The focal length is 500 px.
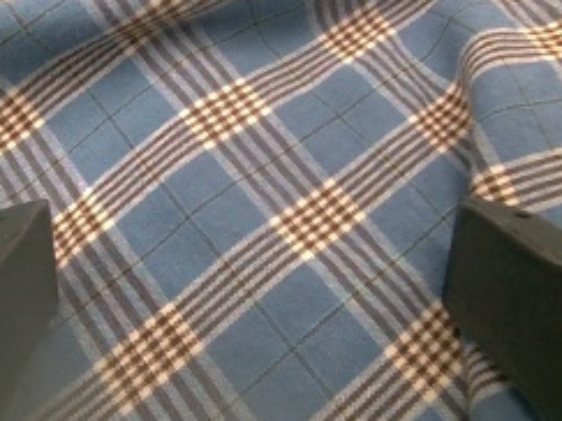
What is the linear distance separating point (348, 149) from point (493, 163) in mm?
30

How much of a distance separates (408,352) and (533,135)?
0.06 meters

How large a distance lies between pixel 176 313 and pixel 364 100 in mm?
69

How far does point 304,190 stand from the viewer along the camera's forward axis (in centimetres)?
11.6

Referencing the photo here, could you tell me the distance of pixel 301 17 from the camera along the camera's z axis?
12.8 centimetres

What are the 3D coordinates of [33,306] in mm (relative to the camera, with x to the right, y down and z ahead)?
(-41, 16, 78)

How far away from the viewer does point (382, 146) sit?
12.3 cm

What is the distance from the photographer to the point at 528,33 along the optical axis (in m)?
0.14

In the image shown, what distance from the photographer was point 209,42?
0.403ft

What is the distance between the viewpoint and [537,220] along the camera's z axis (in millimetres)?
85

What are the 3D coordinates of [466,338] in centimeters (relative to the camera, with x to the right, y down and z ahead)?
(3.4, 2.4, 10.0)

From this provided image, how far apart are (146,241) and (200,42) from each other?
5.2cm

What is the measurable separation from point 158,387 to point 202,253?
28mm

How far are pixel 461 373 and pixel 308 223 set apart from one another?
0.135 ft

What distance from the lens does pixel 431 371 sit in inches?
4.04

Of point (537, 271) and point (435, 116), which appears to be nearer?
point (537, 271)

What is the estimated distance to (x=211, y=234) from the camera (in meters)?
0.11

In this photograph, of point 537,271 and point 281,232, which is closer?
point 537,271

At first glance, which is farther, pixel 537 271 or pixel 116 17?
pixel 116 17

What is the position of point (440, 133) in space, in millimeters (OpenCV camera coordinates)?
(37, -19, 126)

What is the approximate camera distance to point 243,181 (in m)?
0.11
